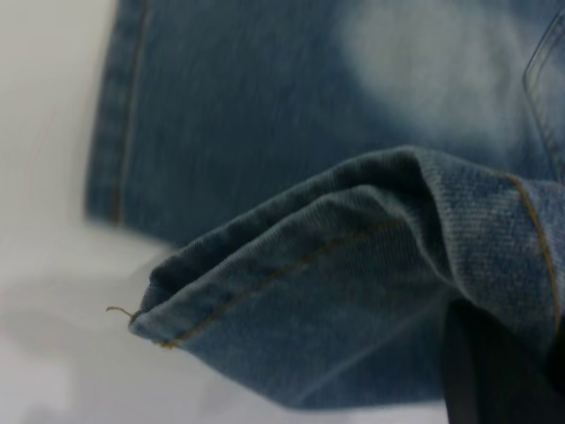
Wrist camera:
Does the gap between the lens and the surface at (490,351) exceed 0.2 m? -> No
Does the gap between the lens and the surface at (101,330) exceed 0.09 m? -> Yes
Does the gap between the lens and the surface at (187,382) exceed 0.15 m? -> Yes
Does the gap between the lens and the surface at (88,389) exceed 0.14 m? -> Yes
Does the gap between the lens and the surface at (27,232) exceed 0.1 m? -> Yes
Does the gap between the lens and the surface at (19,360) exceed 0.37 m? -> No
